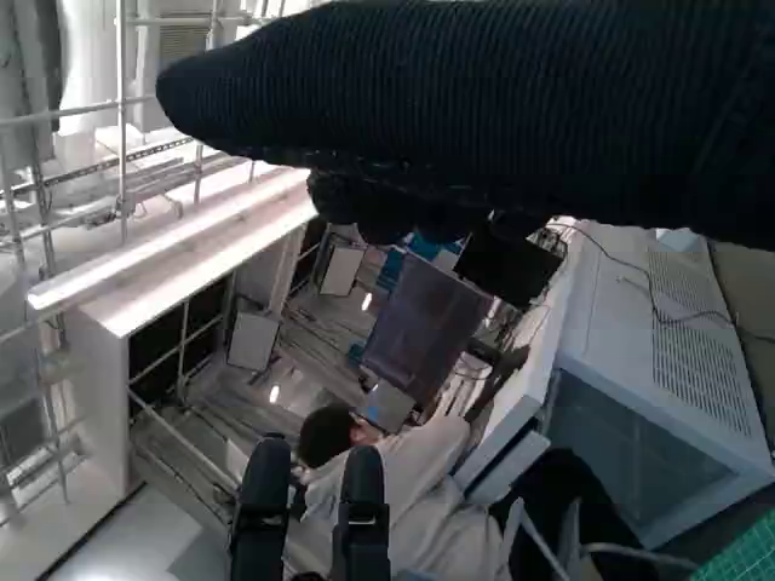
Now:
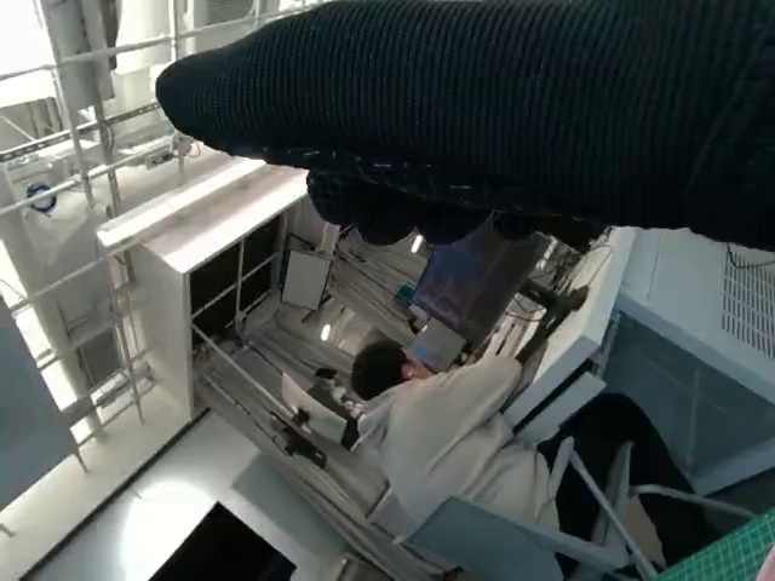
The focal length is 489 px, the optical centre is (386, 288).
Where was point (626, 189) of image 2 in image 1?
on the gripper
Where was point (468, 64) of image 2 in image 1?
on the gripper
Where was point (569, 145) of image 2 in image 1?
on the gripper
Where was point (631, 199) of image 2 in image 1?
on the gripper
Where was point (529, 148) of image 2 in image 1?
on the gripper
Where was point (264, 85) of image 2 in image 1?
on the gripper
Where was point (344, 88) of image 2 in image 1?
on the gripper
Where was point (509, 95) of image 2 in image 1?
on the gripper
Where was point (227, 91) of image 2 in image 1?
on the gripper
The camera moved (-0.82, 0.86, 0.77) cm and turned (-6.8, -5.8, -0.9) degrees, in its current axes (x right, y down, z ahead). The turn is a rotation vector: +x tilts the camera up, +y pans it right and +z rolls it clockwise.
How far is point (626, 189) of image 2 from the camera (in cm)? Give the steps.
Same point in image 1: it moves with the camera, so can't triangulate
Depth by eye ≈ 6.0 cm
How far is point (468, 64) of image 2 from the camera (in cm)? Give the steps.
Same point in image 1: it moves with the camera, so can't triangulate
Depth by eye ≈ 6.3 cm
